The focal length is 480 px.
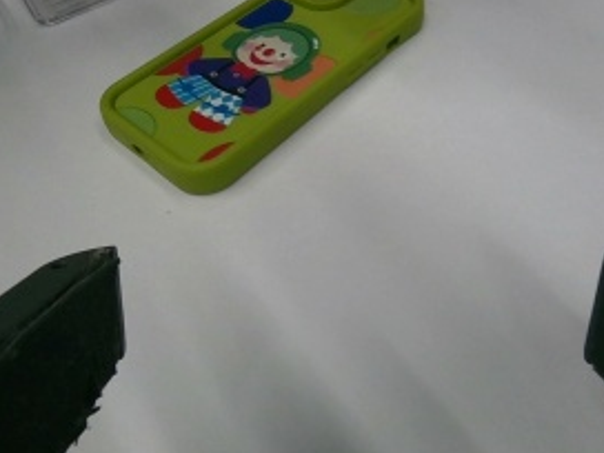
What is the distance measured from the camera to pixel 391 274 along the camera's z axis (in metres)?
0.161

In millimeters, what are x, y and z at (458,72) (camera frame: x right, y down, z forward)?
(71, -70, 217)

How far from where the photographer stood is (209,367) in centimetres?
14.8

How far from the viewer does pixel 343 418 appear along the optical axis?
0.136m

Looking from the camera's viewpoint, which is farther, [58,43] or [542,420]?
[58,43]

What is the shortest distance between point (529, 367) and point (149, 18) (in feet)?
0.818

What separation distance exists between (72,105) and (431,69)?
168mm

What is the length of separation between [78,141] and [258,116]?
0.083m

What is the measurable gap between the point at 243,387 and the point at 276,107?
4.33 inches

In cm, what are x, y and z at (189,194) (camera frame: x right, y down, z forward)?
(-4.4, -1.3, 18.9)

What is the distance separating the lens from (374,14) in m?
0.228

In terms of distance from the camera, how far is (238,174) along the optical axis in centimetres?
18.9

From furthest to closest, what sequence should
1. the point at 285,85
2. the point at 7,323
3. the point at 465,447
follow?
the point at 285,85
the point at 465,447
the point at 7,323

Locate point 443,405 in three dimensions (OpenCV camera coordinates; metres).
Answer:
(0.040, 0.050, 0.135)

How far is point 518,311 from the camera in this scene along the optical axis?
0.489 feet

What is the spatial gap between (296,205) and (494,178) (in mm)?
75

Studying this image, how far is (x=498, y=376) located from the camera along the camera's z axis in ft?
0.454

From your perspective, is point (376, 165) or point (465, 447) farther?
point (376, 165)

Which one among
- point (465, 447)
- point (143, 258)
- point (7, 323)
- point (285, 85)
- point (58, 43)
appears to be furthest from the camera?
point (58, 43)

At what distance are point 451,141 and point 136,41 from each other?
17.1 cm

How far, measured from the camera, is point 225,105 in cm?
20.0

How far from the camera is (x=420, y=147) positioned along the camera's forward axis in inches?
7.57
